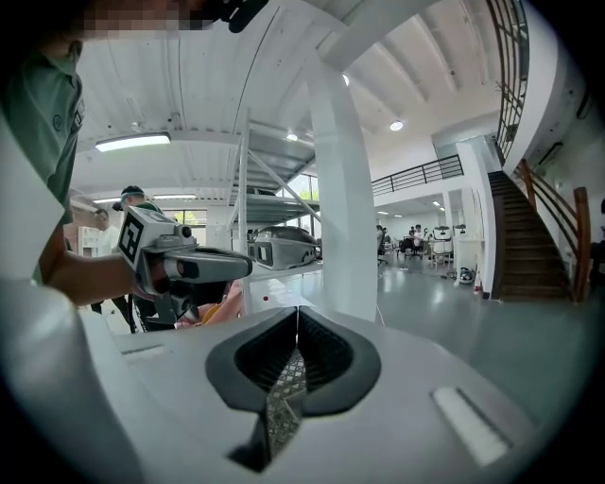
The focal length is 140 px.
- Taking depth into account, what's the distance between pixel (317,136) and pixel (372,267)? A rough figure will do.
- Approximately 883 millimetres.
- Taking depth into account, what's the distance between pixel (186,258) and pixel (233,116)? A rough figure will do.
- Approximately 2307 millimetres.
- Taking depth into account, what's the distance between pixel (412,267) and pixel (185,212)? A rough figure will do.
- Approximately 7590 millimetres.
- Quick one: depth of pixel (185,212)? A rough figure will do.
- About 4536 millimetres.
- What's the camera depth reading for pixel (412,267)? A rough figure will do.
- Close to 3123 millimetres.
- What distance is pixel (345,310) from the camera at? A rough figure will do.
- About 688 millimetres.
